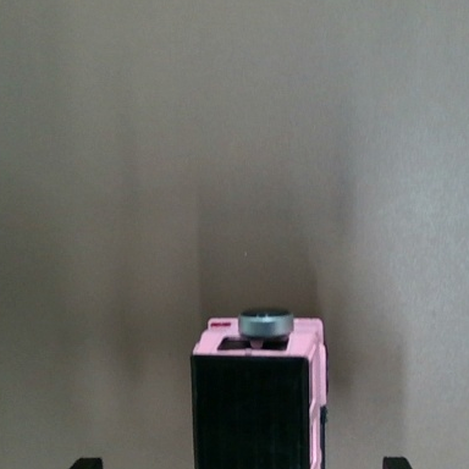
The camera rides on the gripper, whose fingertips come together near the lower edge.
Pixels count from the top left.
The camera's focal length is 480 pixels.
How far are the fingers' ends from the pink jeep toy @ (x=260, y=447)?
Estimated at 0.9 cm.
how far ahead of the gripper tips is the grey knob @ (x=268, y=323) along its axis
Around 1.4 cm to go.
